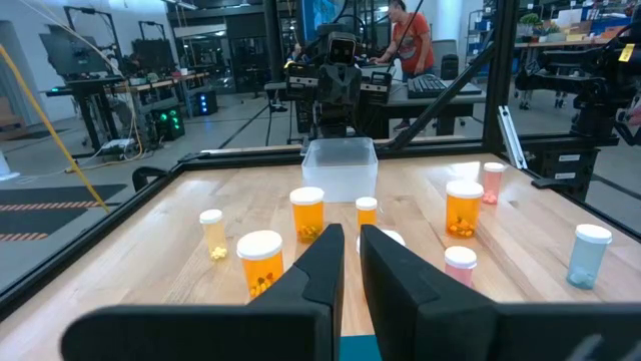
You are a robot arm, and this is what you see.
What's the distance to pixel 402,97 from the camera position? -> 44.5 inches
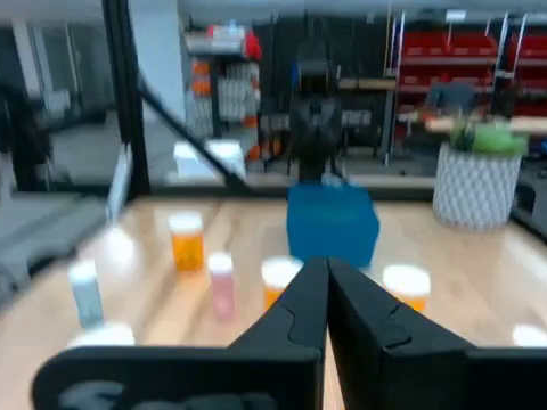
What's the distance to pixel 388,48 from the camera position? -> 152.3 inches
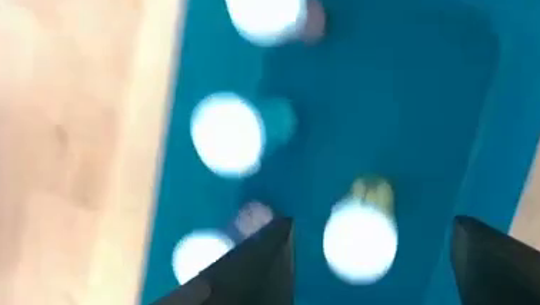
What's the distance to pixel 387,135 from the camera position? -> 8.4 inches
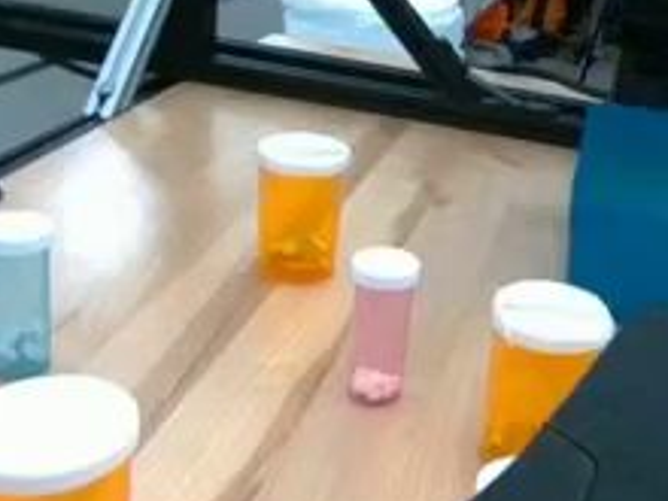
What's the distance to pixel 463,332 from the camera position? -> 18.7 inches
